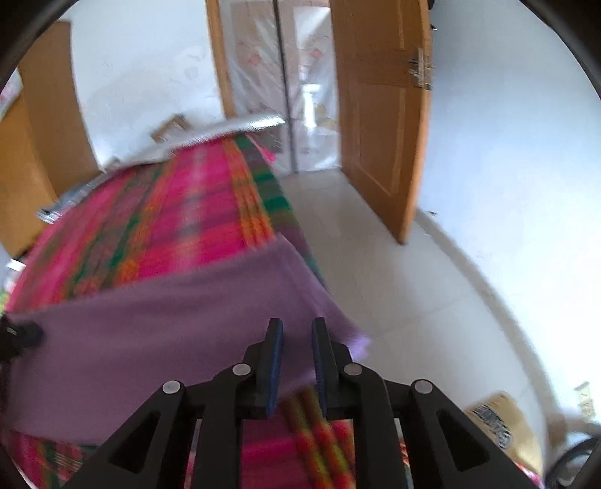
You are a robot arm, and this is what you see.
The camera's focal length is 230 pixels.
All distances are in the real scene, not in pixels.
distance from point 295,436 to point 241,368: 0.06 m
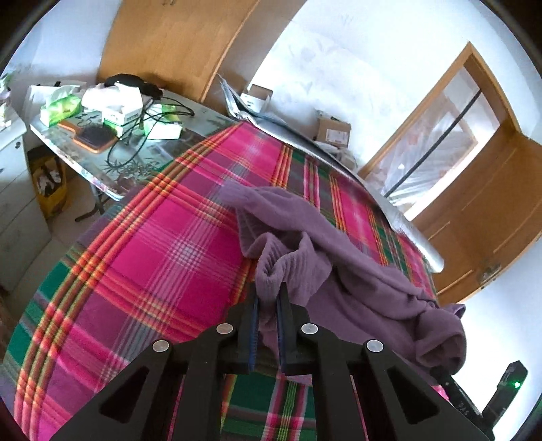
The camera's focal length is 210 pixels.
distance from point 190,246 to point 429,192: 2.07 m
